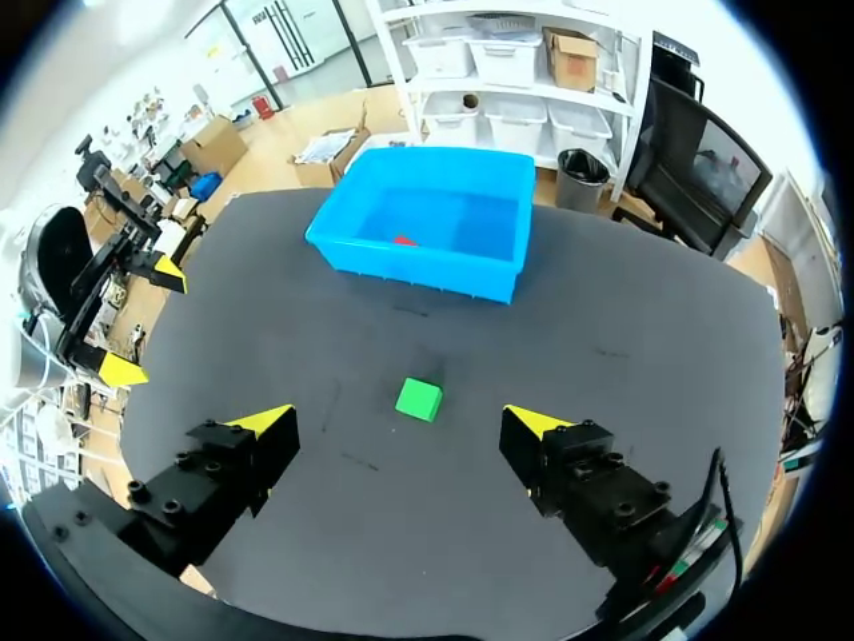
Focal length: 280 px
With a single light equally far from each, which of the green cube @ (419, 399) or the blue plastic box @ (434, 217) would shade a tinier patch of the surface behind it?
the green cube
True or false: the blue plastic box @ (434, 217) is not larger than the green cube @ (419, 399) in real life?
false
